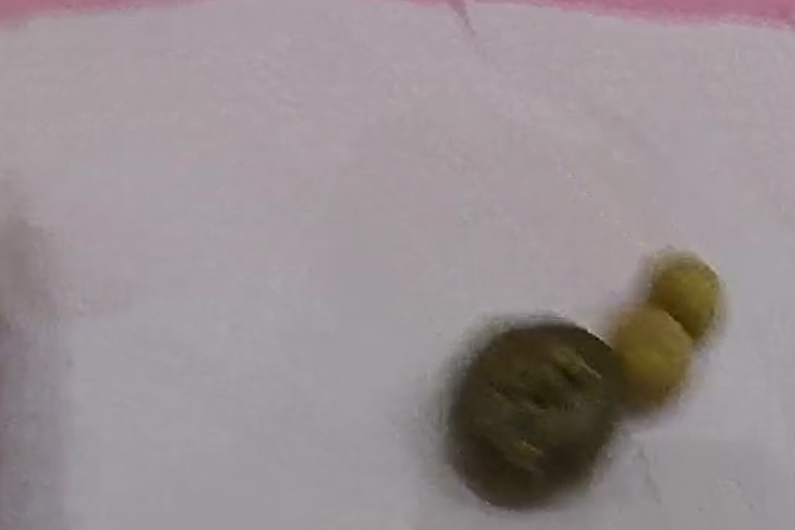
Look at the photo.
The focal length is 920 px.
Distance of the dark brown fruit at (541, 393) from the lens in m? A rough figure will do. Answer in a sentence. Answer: That's 0.20 meters.
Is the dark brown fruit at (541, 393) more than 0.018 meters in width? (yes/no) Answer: yes
